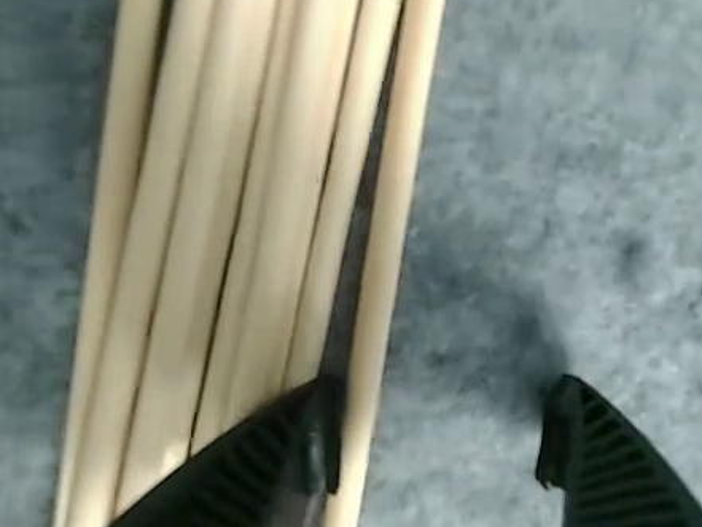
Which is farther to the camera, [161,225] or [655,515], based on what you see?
[161,225]

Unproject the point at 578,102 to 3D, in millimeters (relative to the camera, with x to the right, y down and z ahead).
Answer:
(36, -25, 111)

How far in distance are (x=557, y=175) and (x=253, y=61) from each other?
5.0 centimetres

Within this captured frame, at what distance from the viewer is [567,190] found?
113mm

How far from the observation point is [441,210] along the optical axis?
114mm

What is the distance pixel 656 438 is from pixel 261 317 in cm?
6.9

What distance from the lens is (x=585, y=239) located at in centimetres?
11.4

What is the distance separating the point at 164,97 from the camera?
108 millimetres

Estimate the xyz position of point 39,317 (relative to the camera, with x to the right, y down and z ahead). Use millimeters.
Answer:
(-49, 8, 115)

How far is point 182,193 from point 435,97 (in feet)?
0.136

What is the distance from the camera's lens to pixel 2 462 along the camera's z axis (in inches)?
4.68

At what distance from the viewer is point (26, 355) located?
11.6 centimetres

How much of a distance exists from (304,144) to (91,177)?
33 millimetres

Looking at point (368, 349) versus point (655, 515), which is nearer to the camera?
point (655, 515)

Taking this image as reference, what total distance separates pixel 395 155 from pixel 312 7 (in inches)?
0.98

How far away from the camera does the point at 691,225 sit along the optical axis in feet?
0.374

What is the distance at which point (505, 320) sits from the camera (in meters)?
0.117

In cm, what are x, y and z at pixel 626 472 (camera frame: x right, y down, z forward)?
(3.6, 2.8, 9.4)

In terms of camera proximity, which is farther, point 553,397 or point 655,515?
point 553,397

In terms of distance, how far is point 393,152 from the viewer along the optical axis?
11.1 centimetres

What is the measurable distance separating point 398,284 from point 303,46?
3.9cm
